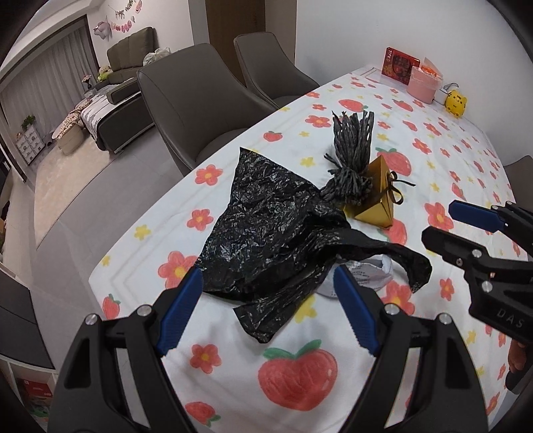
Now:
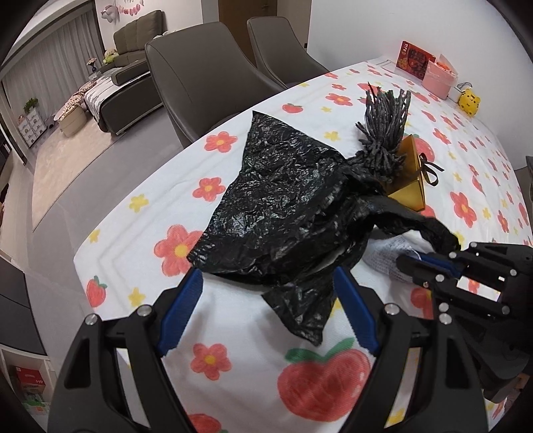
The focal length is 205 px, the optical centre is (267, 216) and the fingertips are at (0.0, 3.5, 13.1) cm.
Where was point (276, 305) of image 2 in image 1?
[241, 316]
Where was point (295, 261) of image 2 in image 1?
[262, 283]
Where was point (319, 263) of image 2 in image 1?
[285, 285]
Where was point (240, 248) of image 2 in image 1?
[226, 271]
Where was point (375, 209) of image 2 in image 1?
[331, 242]
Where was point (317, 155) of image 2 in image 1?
[294, 188]
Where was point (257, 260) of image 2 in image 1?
[236, 282]
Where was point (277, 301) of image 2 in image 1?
[242, 314]
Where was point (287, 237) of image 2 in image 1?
[257, 265]
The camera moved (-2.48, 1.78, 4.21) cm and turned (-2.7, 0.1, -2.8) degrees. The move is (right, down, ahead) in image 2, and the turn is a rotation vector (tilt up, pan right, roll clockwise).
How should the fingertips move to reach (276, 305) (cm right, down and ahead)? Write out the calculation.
In image 1: (241, 316)
Lens distortion: too large to triangulate
Depth by eye ≈ 13.0 cm
Right of the camera ≈ 0.6 cm
Down from the camera ≈ 6.1 cm
From the fingertips = (right, down, depth) − fingertips = (0.6, 6.1, 13.0) − (0.0, 3.5, 13.1) = (0.6, 2.6, -0.1) cm
Would the fingertips close on that exact spot? no
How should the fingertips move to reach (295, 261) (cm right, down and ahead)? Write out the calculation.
In image 1: (262, 283)
Lens distortion: small
Corrected for the turn = (262, 283) rotated by (2.7, -0.1, 2.8) degrees = (259, 272)
Disparity in x = 259 − 295 = -36 px
Pixels from centre = 259 − 267 = -8 px
Depth = (focal length × move right − pixels from centre × move ahead) ÷ disparity = (205 × (-2.48) − (-8) × 4.21) ÷ (-36) = (-508.4 − (-33.68)) ÷ (-36) = -474.72 ÷ (-36) = 13.2 cm
Right of the camera = (x − centre x) × depth ÷ focal length = (295 − 267) × 13.2 ÷ 205 = 1.8 cm
Down from the camera = (y − centre y) × depth ÷ focal length = (261 − 216) × 13.2 ÷ 205 = 2.9 cm
From the fingertips = (right, down, depth) − fingertips = (1.8, 2.9, 13.2) − (0.0, 3.5, 13.1) = (1.8, -0.6, 0.1) cm
Would the fingertips close on that exact spot? yes
